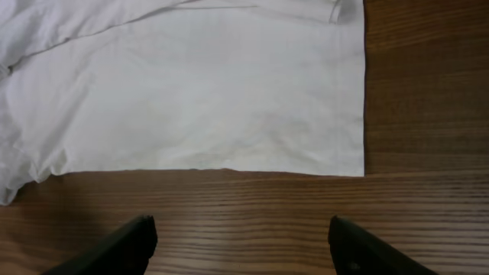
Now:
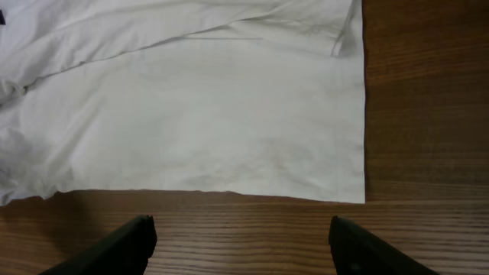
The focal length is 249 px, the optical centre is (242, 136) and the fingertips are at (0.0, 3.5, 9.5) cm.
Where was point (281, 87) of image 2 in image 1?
[277, 58]
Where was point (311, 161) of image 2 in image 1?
[309, 135]
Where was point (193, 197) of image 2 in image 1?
[189, 175]
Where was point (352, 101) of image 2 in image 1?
[351, 71]
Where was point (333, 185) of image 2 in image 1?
[332, 159]
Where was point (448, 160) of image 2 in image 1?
[449, 130]
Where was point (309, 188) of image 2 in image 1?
[307, 162]
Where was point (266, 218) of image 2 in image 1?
[263, 194]
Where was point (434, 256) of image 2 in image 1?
[433, 227]
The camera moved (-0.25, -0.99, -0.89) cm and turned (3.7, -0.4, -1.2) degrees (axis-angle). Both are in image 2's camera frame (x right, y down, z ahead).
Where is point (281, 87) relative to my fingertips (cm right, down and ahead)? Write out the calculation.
Same point in image 1: (277, 58)
Lens distortion: small
With the camera's turn undone = (277, 58) rotated by (-3.7, 0.4, 1.2) degrees = (280, 76)
Parallax in y = 76 − 87 = -11 px
Pixels from centre = 76 − 136 = -60 px
Depth = (focal length × move down − pixels from centre × move ahead) / parallax = (249 × (-0.99) − (-60) × (-0.89)) / (-11) = (-246.51 − 53.4) / (-11) = -299.91 / (-11) = 27.3 cm
Right of the camera = (x − centre x) × depth / focal length = (281 − 242) × 27.3 / 249 = 4.3 cm
Down from the camera = (y − centre y) × depth / focal length = (87 − 136) × 27.3 / 249 = -5.4 cm
Offset = (right, down, depth) − fingertips = (4.3, -5.4, 27.3) − (0.0, 3.5, 9.5) = (4.3, -8.9, 17.8) cm
Between the fingers? no
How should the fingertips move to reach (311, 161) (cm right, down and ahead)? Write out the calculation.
Same point in image 1: (309, 135)
Lens distortion: small
With the camera's turn undone = (309, 135) rotated by (-3.7, 0.4, 1.2) degrees = (311, 153)
Parallax in y = 153 − 161 = -8 px, too small to triangulate
Depth by eye ≈ 27.0 cm
Right of the camera = (x − centre x) × depth / focal length = (311 − 242) × 27.0 / 249 = 7.5 cm
Down from the camera = (y − centre y) × depth / focal length = (161 − 136) × 27.0 / 249 = 2.7 cm
Offset = (right, down, depth) − fingertips = (7.5, 2.7, 27.0) − (0.0, 3.5, 9.5) = (7.5, -0.8, 17.5) cm
Between the fingers? no
